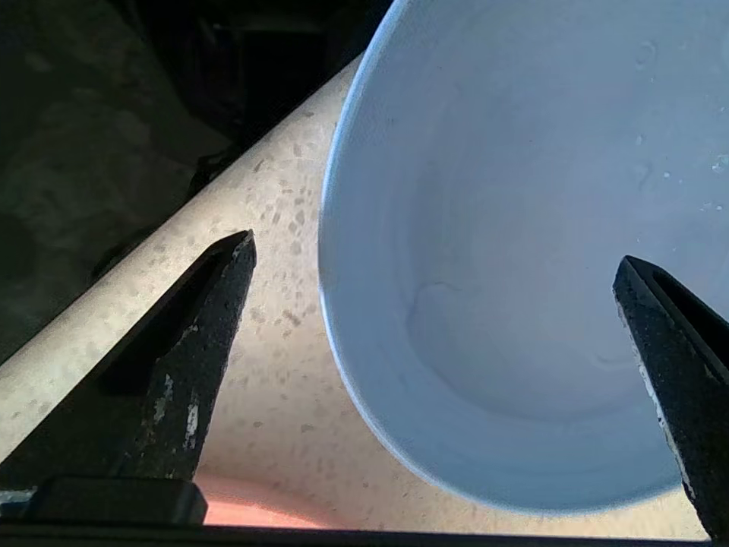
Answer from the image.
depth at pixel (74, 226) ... 132 millimetres
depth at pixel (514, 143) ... 147 millimetres
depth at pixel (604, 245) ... 171 millimetres
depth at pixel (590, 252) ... 170 millimetres
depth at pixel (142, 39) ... 119 millimetres
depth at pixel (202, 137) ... 130 millimetres
